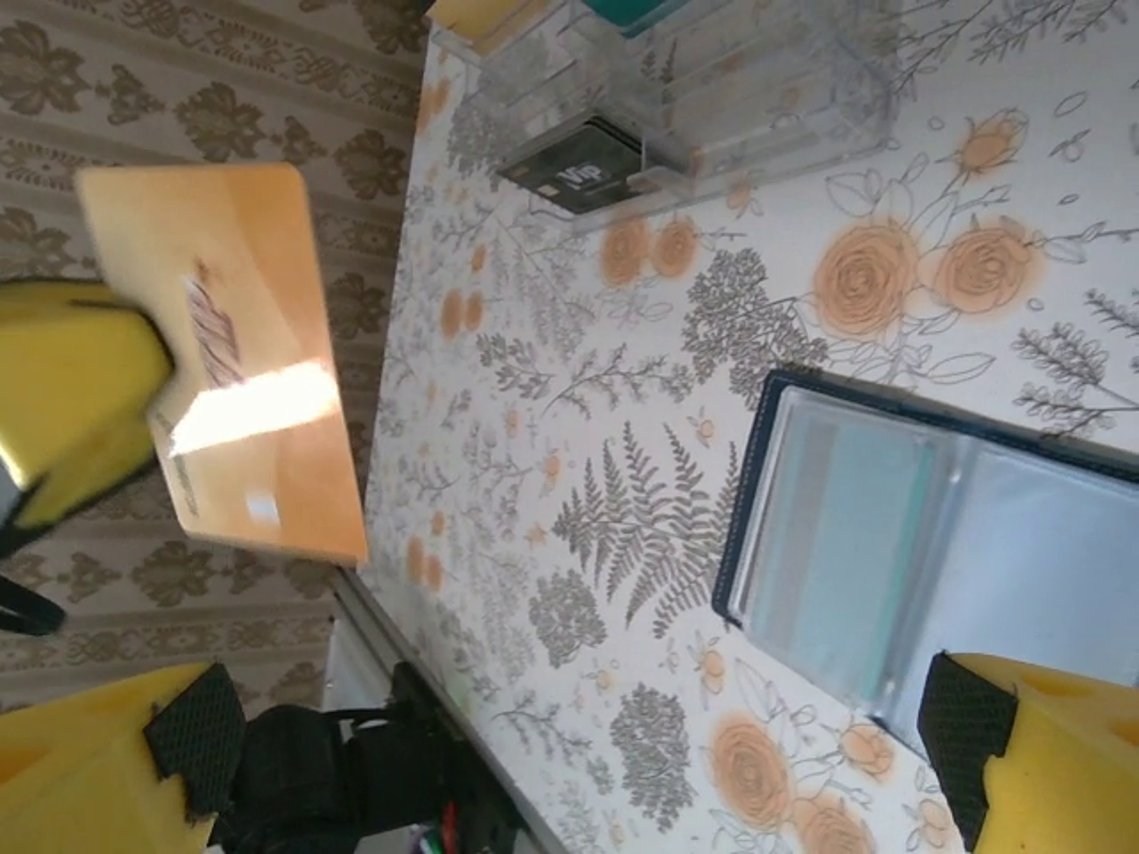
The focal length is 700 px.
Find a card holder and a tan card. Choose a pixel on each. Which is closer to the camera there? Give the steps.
Card holder: at (908, 529), depth: about 21.7 cm
Tan card: at (207, 244), depth: about 13.5 cm
Comparison: 13.5 < 21.7
Closer to the camera: tan card
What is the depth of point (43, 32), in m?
0.539
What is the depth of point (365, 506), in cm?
68.6
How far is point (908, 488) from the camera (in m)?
0.218
